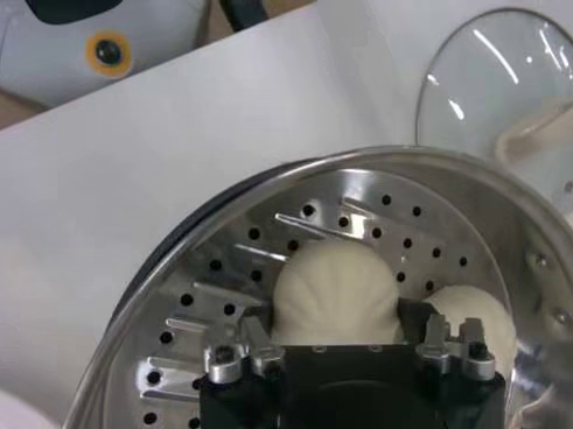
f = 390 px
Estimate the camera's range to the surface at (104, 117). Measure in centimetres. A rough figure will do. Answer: 35 cm
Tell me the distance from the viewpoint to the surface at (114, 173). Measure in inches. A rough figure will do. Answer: 14 in
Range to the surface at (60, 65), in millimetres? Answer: 798 mm
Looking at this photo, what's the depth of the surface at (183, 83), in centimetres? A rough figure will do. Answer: 36 cm
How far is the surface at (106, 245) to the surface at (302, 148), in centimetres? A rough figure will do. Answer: 20 cm
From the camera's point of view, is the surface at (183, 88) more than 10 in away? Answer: Yes
